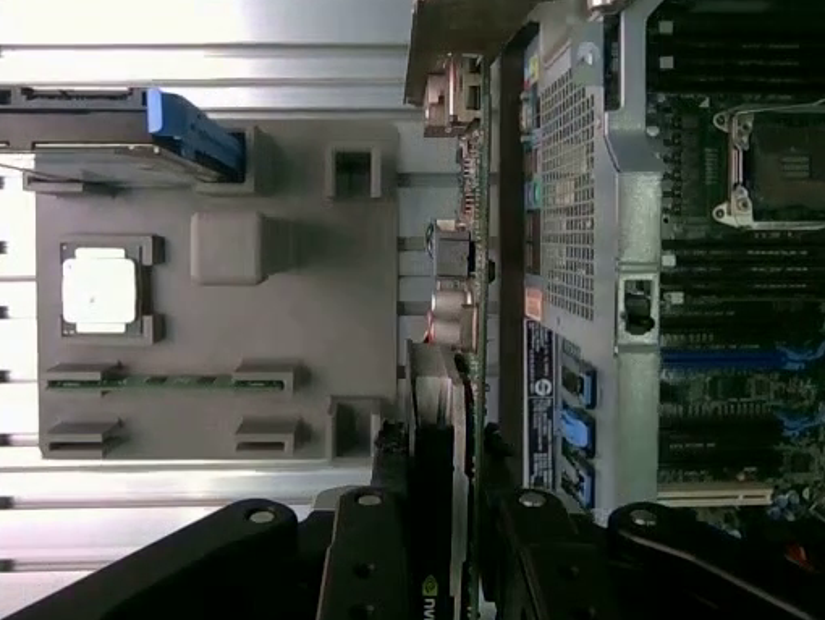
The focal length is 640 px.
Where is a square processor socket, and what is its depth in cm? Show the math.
Position in the image: (796, 156)
Edge pixels: (791, 107), (791, 229)
Size in pixels = 229 - 107 = 122 px
Real size ~ 7.3 cm
Distance from the camera = focal length * real size / size in pixels = 640 * 7.3 / 122 = 38.3 cm
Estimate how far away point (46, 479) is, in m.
0.396
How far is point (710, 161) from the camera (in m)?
0.381
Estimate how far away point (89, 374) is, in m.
0.363
